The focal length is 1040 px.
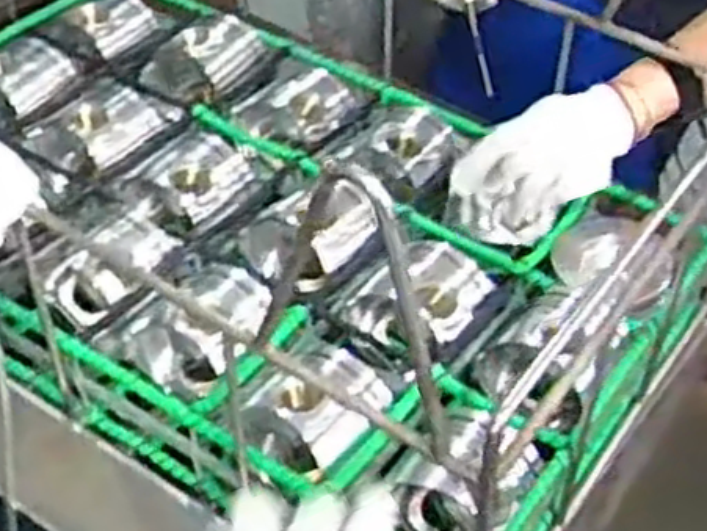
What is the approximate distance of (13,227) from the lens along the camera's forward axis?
30.65 inches

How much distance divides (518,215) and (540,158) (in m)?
0.056

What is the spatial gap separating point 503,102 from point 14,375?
1.833 feet

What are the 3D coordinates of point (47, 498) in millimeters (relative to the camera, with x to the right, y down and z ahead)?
(-248, 191, 858)

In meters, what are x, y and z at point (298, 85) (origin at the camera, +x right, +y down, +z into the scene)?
(-0.055, -0.187, 1.117)

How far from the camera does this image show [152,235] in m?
0.967

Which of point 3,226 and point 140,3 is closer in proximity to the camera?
point 3,226

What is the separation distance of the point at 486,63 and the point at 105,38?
1.427ft

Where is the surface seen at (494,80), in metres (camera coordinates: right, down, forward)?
(0.151, -0.194, 1.116)

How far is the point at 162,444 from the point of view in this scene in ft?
2.953

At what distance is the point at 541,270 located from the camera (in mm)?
962

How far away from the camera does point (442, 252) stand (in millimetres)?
945

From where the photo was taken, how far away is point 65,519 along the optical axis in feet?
2.787

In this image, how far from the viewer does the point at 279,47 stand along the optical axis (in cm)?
123.4

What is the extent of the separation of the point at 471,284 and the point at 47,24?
1.971 feet

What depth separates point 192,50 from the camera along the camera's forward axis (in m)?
1.194

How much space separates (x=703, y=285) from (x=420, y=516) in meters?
0.416

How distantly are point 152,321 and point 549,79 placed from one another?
45.3 centimetres

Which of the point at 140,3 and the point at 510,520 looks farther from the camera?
the point at 140,3

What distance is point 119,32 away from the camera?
122.9cm
